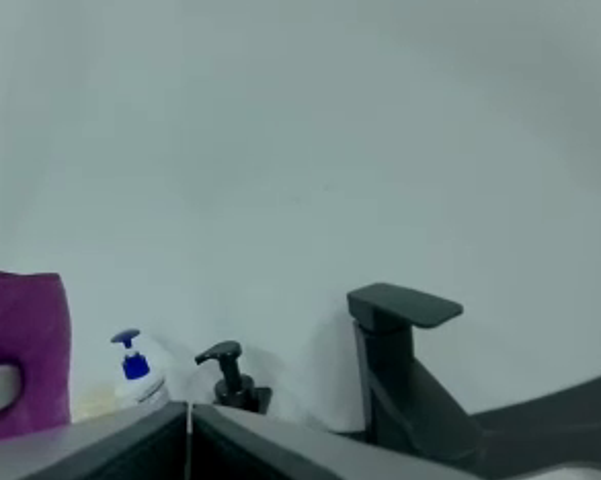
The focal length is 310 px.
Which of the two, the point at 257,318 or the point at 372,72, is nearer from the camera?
the point at 372,72

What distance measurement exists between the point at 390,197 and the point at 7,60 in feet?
1.966

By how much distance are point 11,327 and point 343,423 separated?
1.193ft

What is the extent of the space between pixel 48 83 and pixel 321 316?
1.590ft

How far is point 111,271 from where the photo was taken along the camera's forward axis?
34.5 cm

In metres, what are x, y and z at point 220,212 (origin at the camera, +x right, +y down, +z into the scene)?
(-0.085, -0.031, 0.331)

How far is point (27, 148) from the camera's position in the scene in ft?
1.081

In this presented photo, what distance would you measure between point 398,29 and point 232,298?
0.334 meters

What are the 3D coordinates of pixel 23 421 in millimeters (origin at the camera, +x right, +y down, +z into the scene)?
(-144, 105, 109)

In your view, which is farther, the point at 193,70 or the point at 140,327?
the point at 140,327

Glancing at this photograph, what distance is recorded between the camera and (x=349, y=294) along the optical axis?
0.293m

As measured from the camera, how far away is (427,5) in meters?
0.290

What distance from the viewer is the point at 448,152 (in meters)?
0.313

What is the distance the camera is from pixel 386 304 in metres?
0.254

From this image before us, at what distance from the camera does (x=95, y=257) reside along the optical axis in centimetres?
34.4

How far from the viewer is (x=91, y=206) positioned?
1.101 ft

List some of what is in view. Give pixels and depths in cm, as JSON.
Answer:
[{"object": "faucet", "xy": [405, 355], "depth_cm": 27.0}, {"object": "dispenser", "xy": [230, 372], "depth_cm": 32.1}, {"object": "cloth", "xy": [11, 351], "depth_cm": 11.0}]
